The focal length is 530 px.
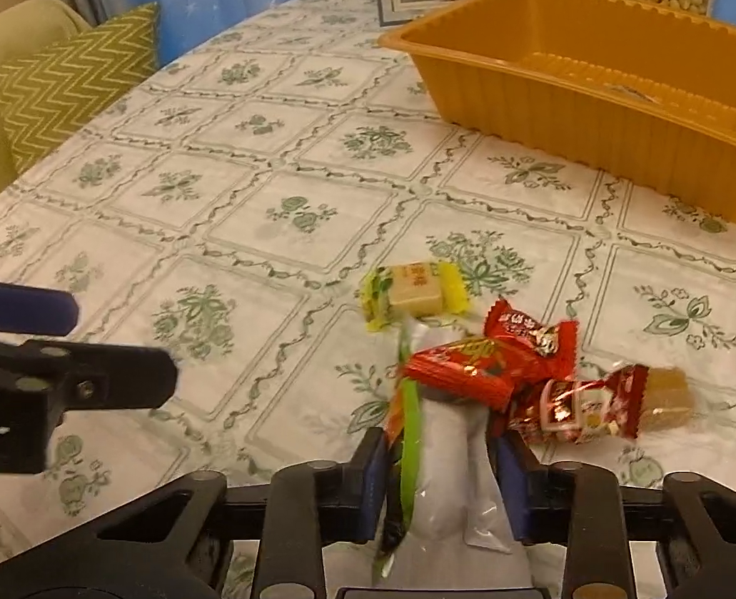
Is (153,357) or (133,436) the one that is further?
(133,436)

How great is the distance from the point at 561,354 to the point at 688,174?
15.4 centimetres

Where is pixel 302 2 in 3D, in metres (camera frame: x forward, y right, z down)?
(0.653, -0.102, -0.406)

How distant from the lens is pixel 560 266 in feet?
0.775

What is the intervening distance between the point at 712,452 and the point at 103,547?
186 mm

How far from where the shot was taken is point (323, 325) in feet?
0.745

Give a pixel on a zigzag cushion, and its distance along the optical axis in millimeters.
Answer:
(81,83), 867 millimeters

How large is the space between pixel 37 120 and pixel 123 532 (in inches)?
42.95

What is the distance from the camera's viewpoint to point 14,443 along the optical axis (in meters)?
0.092

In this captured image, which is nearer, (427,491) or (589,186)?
(427,491)

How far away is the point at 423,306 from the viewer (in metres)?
0.218

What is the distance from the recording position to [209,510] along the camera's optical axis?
0.078 meters

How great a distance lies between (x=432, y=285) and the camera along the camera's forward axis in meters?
0.221

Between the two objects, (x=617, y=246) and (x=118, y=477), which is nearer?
(x=118, y=477)

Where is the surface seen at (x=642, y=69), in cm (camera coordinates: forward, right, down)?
(37.0, 22.0, -19.4)

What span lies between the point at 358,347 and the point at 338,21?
0.490m

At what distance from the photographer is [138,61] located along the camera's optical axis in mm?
898

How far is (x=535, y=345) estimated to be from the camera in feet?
0.575

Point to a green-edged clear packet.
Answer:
(444, 477)
